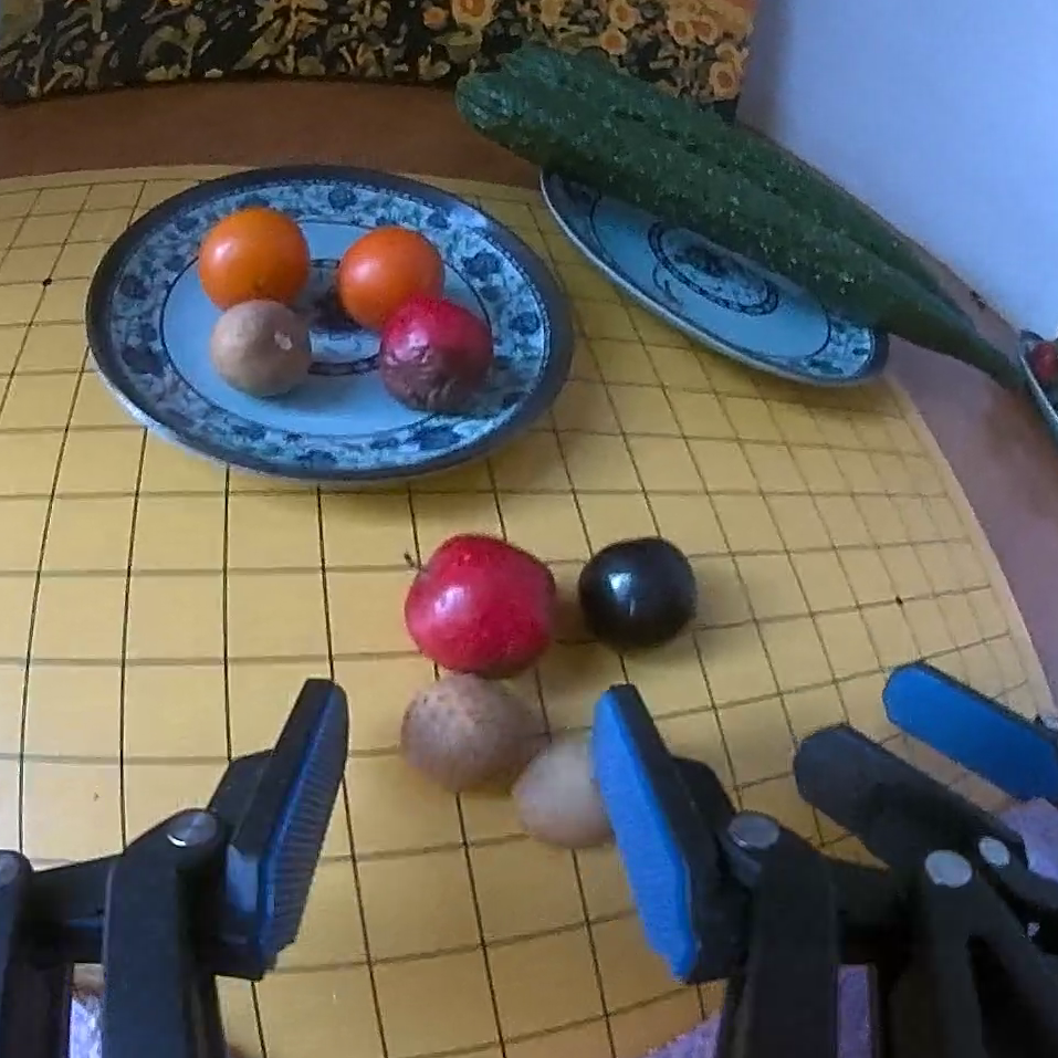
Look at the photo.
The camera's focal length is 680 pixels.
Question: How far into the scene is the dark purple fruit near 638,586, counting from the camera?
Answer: 150 millimetres

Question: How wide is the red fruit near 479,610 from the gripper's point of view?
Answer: 30 millimetres

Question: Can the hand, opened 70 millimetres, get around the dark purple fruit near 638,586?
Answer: yep

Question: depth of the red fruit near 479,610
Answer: 132 millimetres

